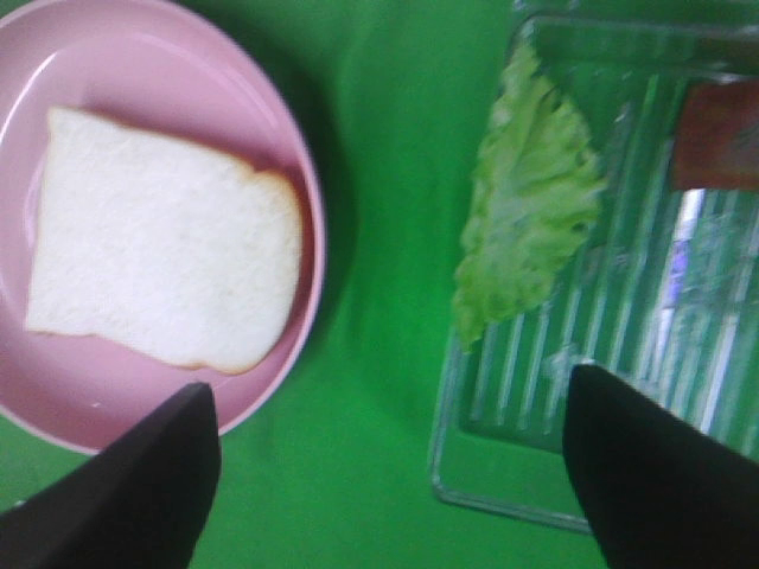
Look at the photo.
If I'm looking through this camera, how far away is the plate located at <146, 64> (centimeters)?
27.4 cm

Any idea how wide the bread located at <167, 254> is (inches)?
4.9 in

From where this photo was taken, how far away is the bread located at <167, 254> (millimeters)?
263 mm

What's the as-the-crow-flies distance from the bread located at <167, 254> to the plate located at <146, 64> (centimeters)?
8.9 cm

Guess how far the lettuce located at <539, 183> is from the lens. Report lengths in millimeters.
253 mm

